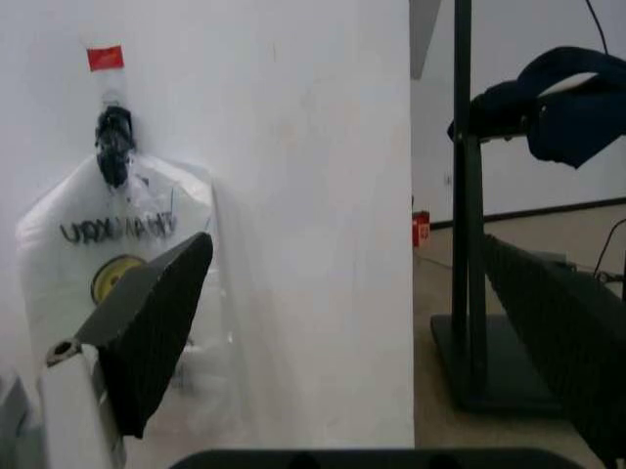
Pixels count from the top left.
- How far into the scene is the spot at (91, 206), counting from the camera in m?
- The spot at (91, 206) sits about 0.501 m away.
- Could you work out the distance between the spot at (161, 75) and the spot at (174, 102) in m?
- 0.035 m
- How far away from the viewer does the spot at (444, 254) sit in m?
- The camera is 2.264 m from the spot at (444, 254).
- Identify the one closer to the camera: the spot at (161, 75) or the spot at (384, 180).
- The spot at (161, 75) is nearer.
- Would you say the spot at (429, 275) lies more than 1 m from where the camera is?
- yes
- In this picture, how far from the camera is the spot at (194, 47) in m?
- Close to 0.516 m.
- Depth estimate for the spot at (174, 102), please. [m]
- I'd say 0.520 m.
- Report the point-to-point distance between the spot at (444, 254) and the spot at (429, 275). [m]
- ~0.398 m
